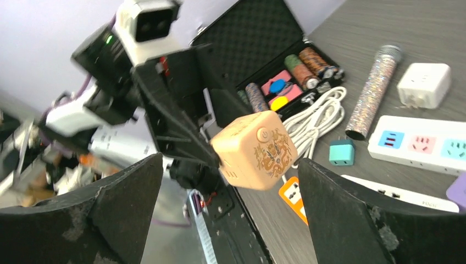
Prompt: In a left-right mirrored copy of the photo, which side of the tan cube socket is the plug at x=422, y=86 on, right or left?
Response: left

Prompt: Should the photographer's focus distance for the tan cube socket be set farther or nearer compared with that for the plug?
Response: nearer

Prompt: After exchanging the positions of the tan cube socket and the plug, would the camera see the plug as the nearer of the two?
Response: yes

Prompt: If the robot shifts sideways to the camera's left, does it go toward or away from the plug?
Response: away from

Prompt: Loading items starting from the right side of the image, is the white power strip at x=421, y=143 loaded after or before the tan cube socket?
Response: before

